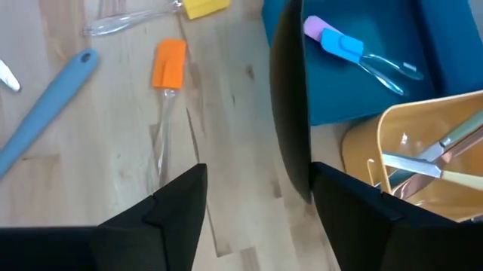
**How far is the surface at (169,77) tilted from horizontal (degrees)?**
1 deg

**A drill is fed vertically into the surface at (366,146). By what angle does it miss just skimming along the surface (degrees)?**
7 deg

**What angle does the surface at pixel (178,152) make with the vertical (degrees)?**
90 deg

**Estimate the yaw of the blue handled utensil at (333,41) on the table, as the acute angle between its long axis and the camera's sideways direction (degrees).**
17 deg

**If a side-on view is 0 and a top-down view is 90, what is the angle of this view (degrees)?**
75 deg

